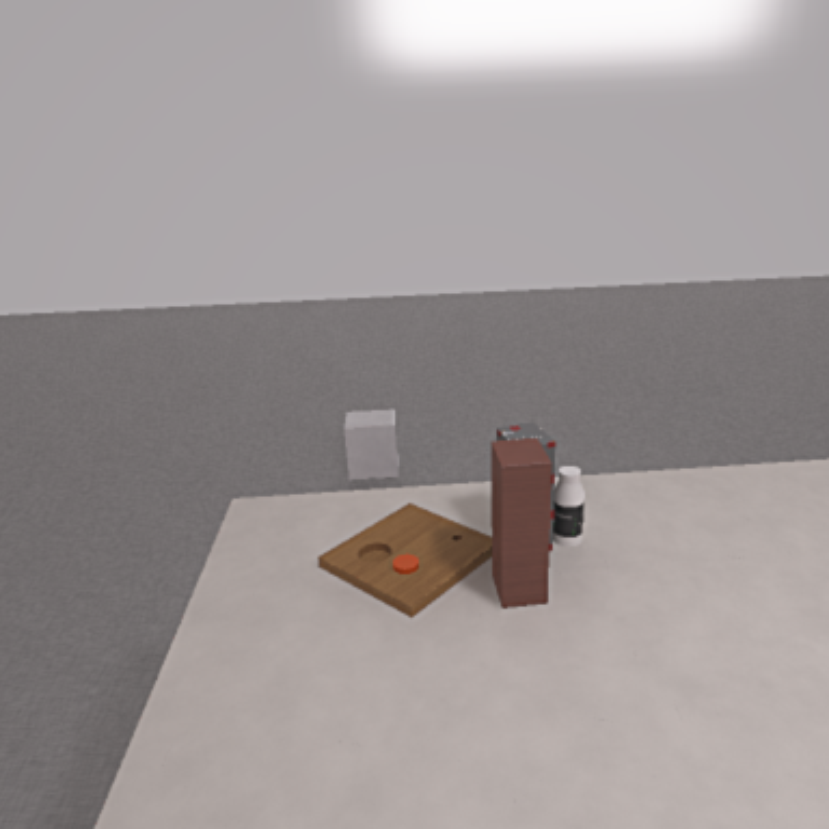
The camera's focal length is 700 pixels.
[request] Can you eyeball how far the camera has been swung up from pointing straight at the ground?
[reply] 67°
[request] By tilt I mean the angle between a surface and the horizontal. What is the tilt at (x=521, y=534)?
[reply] 90°
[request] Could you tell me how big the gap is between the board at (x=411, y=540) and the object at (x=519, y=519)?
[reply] 1.1 inches
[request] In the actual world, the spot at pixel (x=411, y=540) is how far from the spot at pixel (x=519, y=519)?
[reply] 8.7 inches
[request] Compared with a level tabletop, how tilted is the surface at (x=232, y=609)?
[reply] 0°
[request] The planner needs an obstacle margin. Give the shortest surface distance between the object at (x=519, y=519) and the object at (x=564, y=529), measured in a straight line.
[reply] 2.9 inches
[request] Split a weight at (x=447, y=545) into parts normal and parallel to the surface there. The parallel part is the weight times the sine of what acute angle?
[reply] 1°
